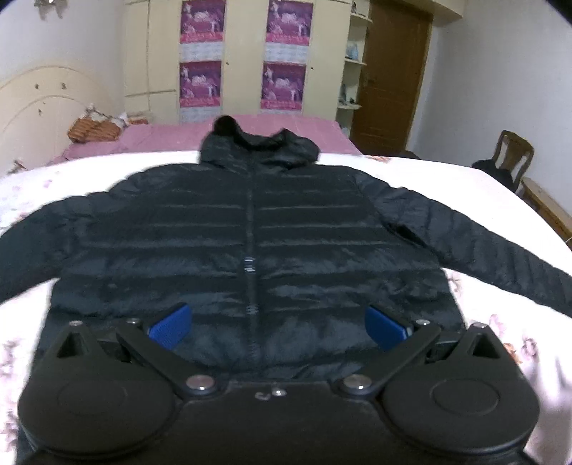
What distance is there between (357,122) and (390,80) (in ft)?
2.19

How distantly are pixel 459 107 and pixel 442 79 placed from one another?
450 millimetres

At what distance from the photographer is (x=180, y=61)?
1.79 meters

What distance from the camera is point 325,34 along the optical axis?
1771mm

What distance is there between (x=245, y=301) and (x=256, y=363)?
0.07m

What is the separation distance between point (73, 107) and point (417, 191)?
1.95 metres

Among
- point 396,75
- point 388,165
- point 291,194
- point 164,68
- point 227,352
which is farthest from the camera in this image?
point 396,75

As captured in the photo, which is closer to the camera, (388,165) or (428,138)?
(388,165)

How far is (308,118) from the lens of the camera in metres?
1.88

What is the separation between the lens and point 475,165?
169.8 centimetres

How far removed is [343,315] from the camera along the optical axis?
265mm

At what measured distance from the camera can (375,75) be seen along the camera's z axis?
2.40 m

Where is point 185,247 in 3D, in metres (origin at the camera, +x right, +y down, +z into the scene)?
(-0.118, 0.004, 0.319)

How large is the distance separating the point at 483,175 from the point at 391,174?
0.51 metres

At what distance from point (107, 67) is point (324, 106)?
197.9 centimetres

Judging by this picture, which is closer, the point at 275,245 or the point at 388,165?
the point at 275,245

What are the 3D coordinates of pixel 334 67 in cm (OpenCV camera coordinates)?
(48.7, -159.4, 199.5)

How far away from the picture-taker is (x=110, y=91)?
1.61 m

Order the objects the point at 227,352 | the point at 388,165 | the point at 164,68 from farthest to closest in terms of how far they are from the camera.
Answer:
the point at 164,68, the point at 388,165, the point at 227,352

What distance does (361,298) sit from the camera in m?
0.28

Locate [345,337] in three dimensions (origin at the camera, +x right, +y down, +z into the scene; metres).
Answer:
(0.064, 0.091, 0.246)

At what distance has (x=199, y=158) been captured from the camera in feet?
1.73

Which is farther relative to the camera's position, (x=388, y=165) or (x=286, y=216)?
(x=388, y=165)
